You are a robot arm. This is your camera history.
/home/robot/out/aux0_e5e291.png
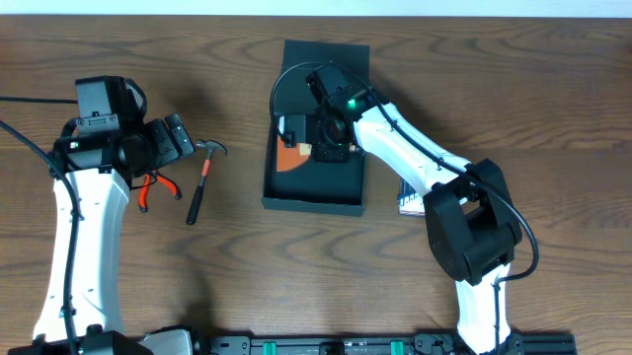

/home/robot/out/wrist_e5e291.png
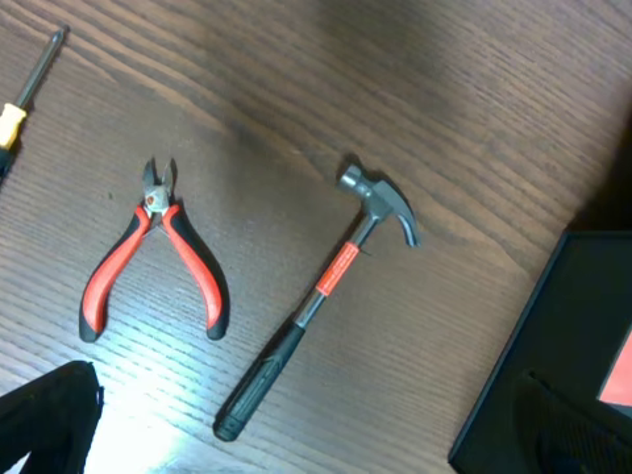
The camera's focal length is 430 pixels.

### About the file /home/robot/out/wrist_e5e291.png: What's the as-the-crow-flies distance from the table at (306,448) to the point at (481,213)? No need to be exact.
about 19 centimetres

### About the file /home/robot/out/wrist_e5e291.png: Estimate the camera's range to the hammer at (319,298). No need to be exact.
about 26 centimetres

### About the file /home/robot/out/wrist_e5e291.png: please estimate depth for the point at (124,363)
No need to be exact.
about 25 centimetres

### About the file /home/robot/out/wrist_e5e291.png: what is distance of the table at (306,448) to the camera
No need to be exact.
about 27 centimetres

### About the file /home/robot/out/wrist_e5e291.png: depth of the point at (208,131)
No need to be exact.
about 26 centimetres

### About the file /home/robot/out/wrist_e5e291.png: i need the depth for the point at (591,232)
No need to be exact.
about 28 centimetres

